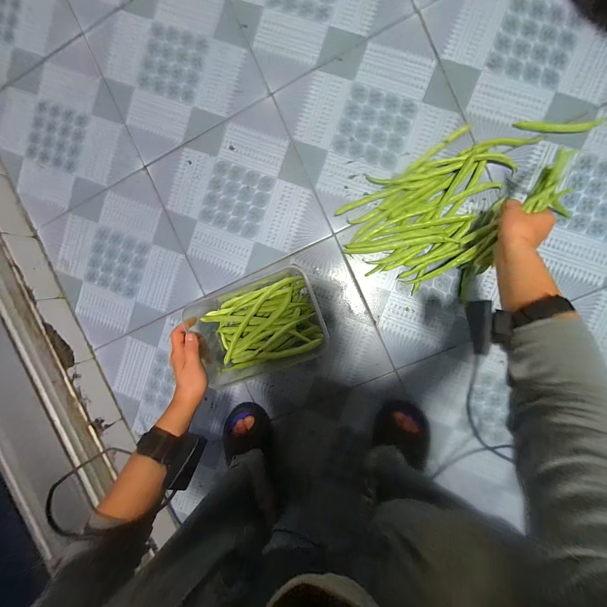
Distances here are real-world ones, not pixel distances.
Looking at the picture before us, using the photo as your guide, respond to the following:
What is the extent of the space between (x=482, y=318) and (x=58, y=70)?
92.7cm

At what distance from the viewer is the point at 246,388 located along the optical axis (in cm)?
56.7

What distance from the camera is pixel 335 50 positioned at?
19.53 inches

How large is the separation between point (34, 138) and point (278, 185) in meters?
0.535

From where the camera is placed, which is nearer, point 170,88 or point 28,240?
point 170,88

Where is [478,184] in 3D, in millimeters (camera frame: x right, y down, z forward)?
(322, -218, 480)

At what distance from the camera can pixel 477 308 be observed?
1.118ft

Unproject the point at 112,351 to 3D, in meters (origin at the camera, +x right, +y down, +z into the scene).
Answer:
(-0.441, 0.110, 0.602)

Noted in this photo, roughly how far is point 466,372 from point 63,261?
0.905m

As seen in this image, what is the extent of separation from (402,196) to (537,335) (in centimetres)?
32.8

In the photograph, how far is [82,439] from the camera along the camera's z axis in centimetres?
52.2

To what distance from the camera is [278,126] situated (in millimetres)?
519

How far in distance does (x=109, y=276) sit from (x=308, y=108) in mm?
557

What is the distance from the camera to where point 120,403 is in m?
0.607

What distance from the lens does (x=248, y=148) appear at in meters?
0.525

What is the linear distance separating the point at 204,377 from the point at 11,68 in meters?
0.749

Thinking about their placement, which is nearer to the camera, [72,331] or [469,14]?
[469,14]

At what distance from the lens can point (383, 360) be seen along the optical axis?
1.765 ft

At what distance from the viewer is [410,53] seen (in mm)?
482

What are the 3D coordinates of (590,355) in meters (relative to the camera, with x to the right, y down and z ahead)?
(0.282, 0.051, 0.257)
